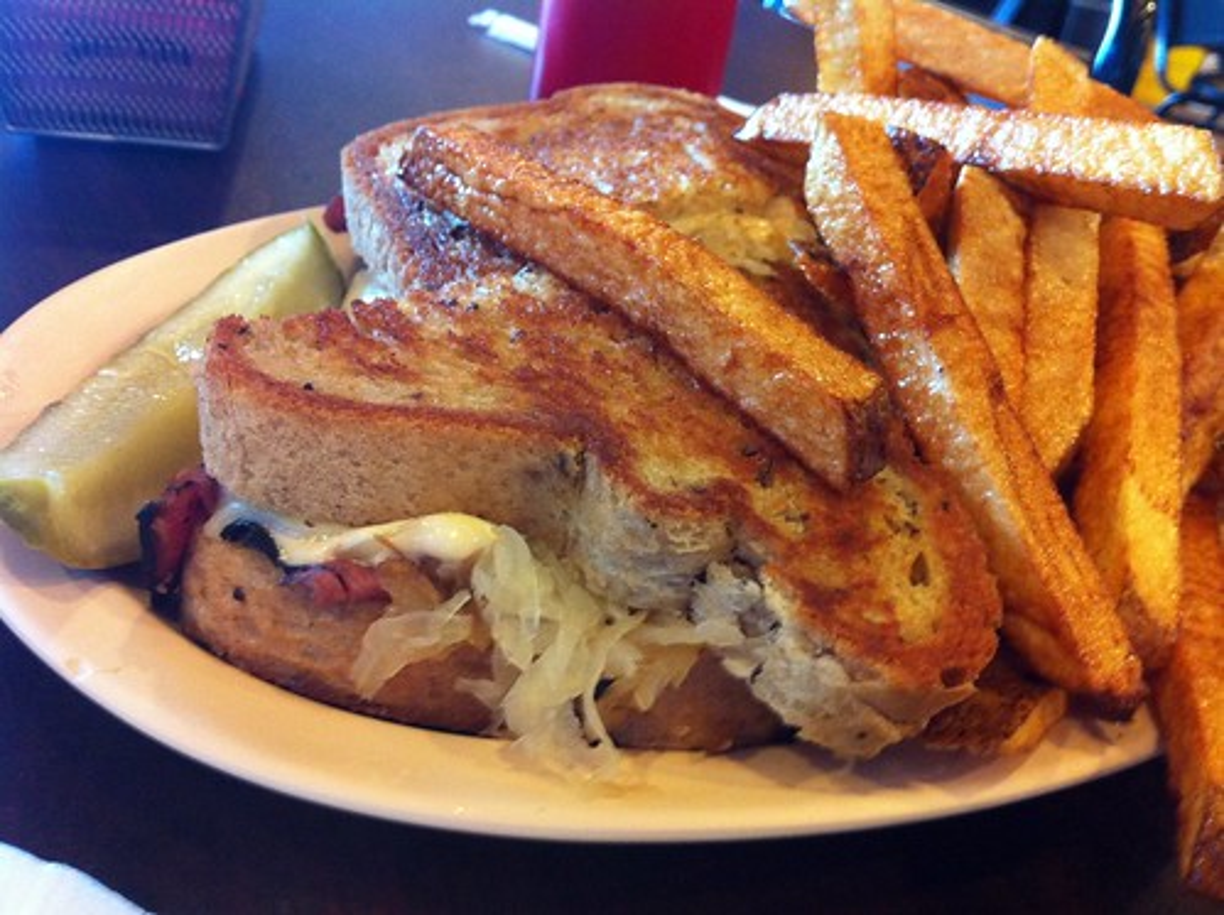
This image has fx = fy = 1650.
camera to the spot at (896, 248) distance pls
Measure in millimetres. It's about 265 mm away.
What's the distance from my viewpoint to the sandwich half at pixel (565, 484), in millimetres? It's roughly 247 mm from the lens.
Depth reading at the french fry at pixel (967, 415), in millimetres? 252 mm from the camera.
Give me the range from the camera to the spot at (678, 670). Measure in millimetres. I'd estimate 245 mm.
